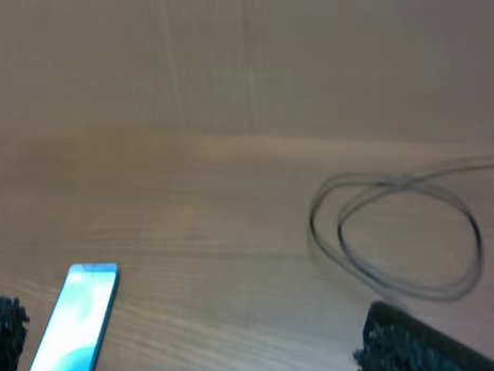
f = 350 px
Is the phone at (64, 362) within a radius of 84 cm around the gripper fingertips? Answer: Yes
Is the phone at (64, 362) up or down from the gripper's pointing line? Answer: Down
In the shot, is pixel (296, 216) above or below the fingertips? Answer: Above
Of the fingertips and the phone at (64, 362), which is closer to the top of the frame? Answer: The fingertips
